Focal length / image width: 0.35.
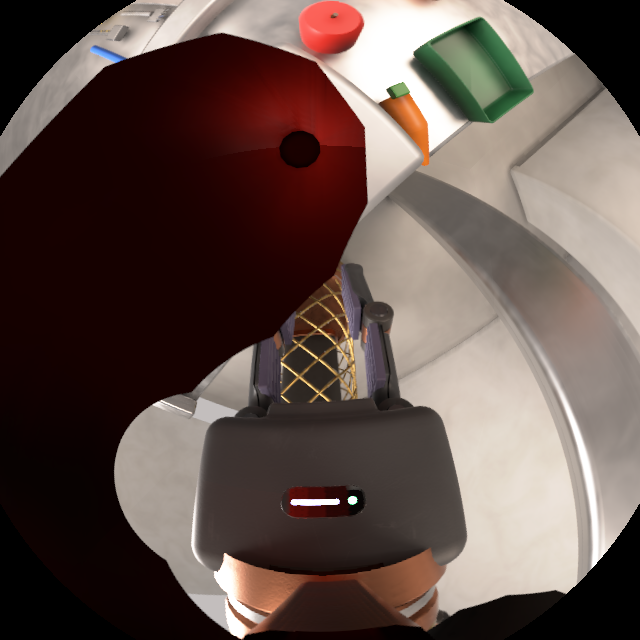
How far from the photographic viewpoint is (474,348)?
1.54 m

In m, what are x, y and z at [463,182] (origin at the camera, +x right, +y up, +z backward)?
(0.705, 0.676, -0.784)

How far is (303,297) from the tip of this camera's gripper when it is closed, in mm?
116

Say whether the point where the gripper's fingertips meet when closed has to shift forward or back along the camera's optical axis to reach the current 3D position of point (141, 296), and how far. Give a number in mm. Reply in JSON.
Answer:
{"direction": "back", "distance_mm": 118}

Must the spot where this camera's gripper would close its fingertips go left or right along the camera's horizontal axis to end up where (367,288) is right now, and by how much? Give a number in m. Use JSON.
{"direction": "right", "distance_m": 0.026}

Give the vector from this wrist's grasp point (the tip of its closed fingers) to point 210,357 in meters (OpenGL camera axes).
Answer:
(-0.009, -0.019, 0.117)

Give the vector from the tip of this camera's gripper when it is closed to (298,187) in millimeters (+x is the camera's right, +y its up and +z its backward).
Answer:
(-7, 29, 69)

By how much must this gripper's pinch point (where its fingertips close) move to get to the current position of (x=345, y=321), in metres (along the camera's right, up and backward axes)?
(0.135, -0.024, -1.028)

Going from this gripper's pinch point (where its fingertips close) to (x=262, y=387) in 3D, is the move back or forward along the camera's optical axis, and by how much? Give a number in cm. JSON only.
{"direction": "back", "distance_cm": 5.8}

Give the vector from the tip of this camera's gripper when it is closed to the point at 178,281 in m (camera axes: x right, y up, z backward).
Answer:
(-0.016, -0.011, 0.113)

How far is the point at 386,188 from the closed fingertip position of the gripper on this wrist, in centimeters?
10.8

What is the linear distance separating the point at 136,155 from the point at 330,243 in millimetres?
25

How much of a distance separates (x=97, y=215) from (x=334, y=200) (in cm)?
3.0

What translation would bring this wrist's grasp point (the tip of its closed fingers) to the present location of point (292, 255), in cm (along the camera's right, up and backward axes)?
(-0.3, -0.7, 10.7)

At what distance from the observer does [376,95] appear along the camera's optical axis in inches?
6.58

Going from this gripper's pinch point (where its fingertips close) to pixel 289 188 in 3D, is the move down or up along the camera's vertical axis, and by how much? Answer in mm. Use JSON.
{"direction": "up", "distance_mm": 29}

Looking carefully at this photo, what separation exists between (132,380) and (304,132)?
0.15 metres

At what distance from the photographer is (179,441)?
250.7 cm

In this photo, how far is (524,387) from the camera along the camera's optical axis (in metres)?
1.06

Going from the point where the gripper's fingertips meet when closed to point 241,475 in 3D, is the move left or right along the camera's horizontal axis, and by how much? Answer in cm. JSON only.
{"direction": "left", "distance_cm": 1.9}
